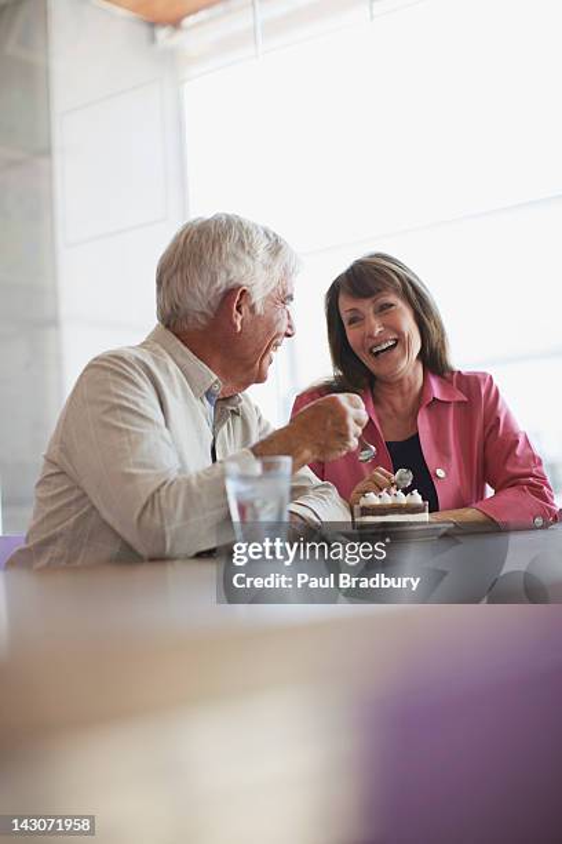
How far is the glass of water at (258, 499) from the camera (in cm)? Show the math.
Opposite edges: (258, 458), (258, 541)
Physical size ≈ 6.0 cm
Size in pixels = 541 − 458 = 83 px
Focal length ≈ 990 px
Depth = focal length × physical size ÷ size in pixels = 990 × 6.0 ÷ 83 = 71.6 cm
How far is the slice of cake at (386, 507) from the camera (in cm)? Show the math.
Opposite edges: (353, 507), (428, 506)
Physical size ≈ 10.1 cm
Size in pixels = √((428 − 353)² + (507 − 506)²) = 75 px
Depth = focal length × physical size ÷ size in pixels = 990 × 10.1 ÷ 75 = 133.3 cm
